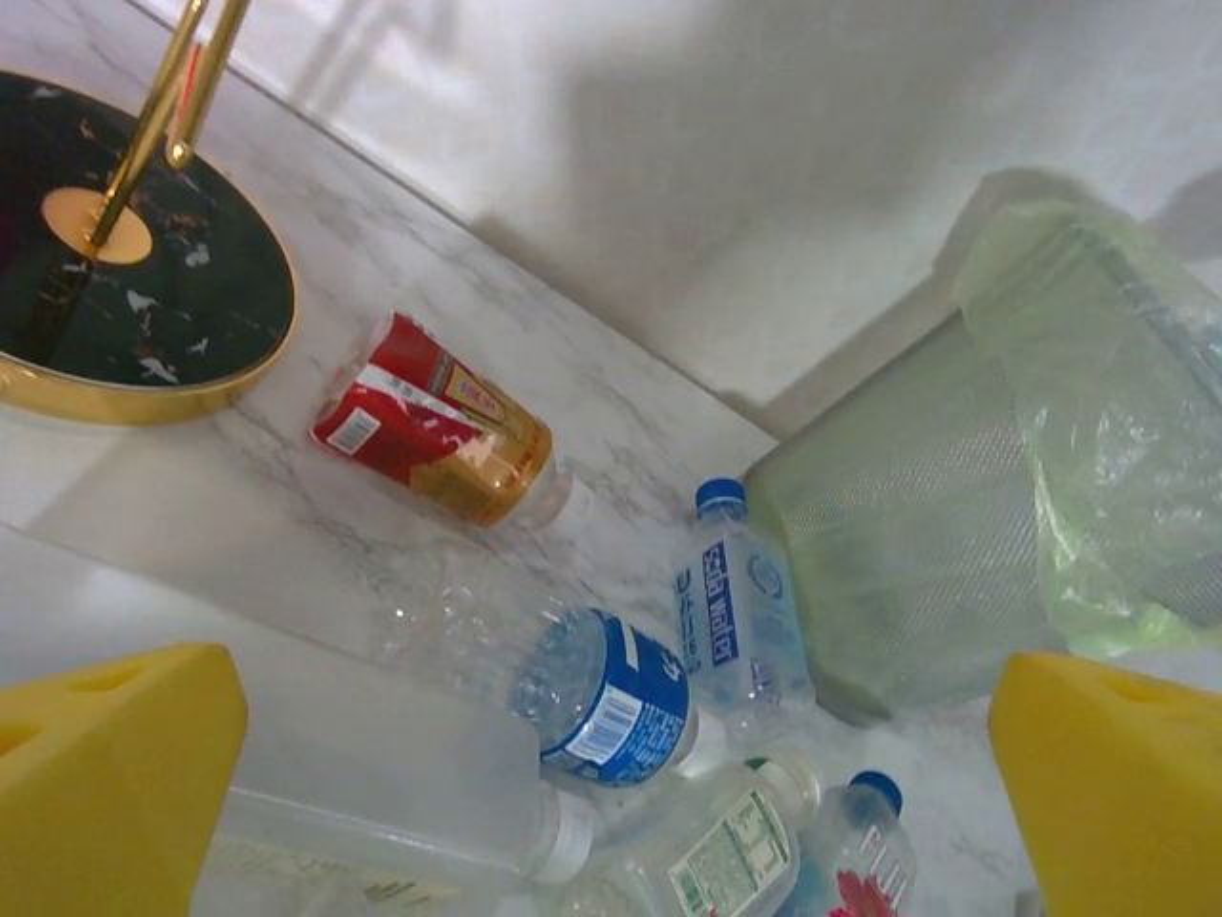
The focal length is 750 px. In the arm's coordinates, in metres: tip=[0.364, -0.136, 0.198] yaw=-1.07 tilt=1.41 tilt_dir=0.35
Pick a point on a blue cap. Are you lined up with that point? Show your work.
Blue cap: at (871, 778)
Where the gripper would land if lowered straight down: below the picture
Offset right in the picture: about 0.336 m
Offset up in the picture: about 0.141 m
Picture right, in the arm's axes = (cos(yaw), sin(yaw)) = (cos(-1.07), sin(-1.07)) = (0.480, -0.877)
Picture up, in the arm's axes = (-sin(yaw), cos(yaw)) = (0.877, 0.480)
Move = offset right * picture right + offset up * picture up = 0.336 * (0.480, -0.877) + 0.141 * (0.877, 0.480) = (0.285, -0.227) m
Target = tip + move = (0.364, -0.136) + (0.285, -0.227) = (0.649, -0.363) m
Length of the move = sqrt(0.285^2 + (-0.227)^2) = 0.364 m
Lined up (within 0.02 m)? 0.364 >= 0.02, so no
